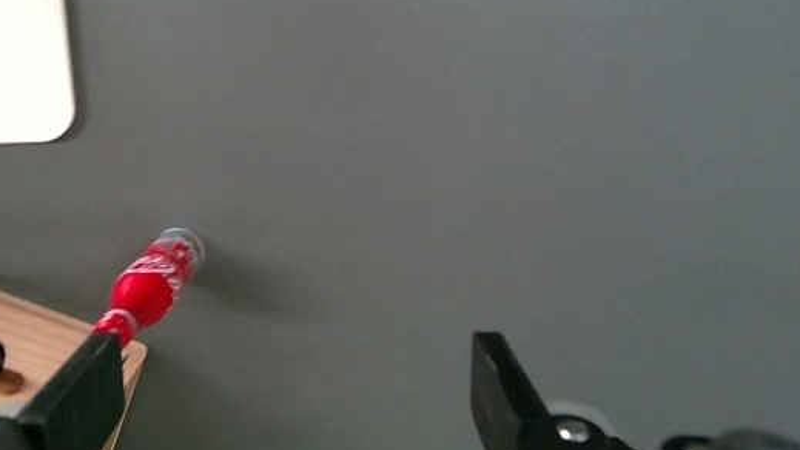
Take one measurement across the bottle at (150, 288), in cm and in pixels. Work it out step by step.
Actual size ~ 4.9 cm
Edge pixels: (129, 266), (169, 307)
Apparent size = sqrt((169 - 129)**2 + (307 - 266)**2) = 57 px
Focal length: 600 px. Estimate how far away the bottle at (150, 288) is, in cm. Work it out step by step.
Distance = focal length * actual size / apparent size = 600 * 4.9 / 57 = 51.6 cm
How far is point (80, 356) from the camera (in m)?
0.127
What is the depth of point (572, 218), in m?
0.610
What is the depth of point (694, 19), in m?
0.575
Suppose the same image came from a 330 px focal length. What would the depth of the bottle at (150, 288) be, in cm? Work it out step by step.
Distance = focal length * actual size / apparent size = 330 * 4.9 / 57 = 28.4 cm
